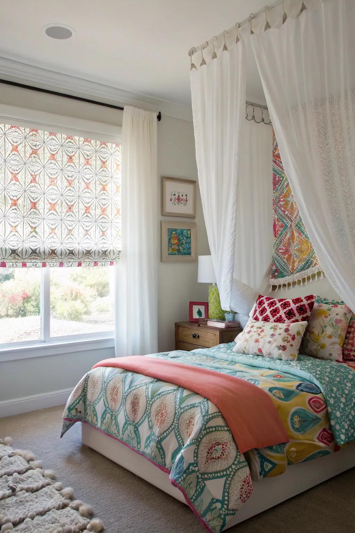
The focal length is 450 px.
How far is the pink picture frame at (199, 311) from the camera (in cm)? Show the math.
Opposite edges: (196, 301), (196, 321)
True size ≈ 20.3 cm
Apparent size = 321 - 301 = 20 px
Depth = focal length * true size / apparent size = 450 * 20.3 / 20 = 456.8 cm
